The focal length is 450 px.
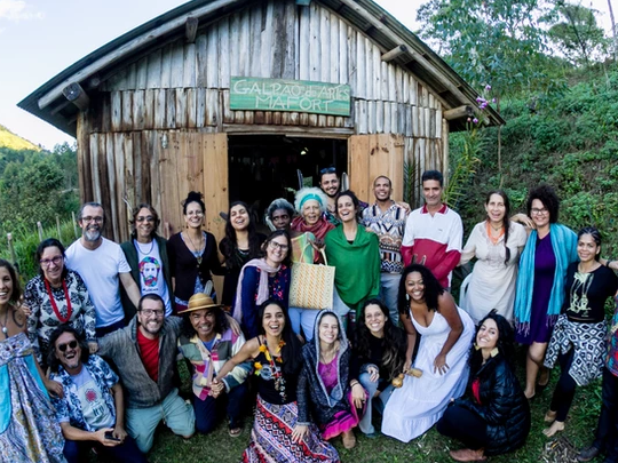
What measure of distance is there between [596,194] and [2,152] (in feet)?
293

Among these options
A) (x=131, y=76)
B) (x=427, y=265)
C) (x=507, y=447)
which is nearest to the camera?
(x=507, y=447)

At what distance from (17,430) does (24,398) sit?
22 cm

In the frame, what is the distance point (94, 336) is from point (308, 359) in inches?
66.7

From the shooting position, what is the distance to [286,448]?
3463 mm

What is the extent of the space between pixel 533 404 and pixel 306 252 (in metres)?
2.47

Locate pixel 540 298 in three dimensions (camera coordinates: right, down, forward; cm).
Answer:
(192, 56, 375)

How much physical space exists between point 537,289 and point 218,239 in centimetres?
363

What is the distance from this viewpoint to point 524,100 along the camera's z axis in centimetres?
1061

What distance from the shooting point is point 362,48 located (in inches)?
246

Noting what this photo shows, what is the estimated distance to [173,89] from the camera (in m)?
5.45

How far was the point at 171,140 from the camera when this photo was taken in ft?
17.8

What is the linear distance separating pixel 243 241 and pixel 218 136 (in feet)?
6.57

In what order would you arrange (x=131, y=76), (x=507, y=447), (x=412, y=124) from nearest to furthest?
(x=507, y=447)
(x=131, y=76)
(x=412, y=124)

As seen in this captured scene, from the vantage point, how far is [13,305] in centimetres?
300

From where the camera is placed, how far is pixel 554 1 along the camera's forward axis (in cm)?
1506

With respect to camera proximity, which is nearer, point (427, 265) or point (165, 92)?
point (427, 265)

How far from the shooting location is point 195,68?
553cm

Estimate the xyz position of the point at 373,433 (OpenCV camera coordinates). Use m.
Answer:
(0.54, 1.70, 3.77)

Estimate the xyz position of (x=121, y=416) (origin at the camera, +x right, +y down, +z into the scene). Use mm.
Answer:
(-1467, 1453, 3490)

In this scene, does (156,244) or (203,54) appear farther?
(203,54)

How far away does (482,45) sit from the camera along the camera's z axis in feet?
28.1

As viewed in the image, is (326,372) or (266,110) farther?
(266,110)
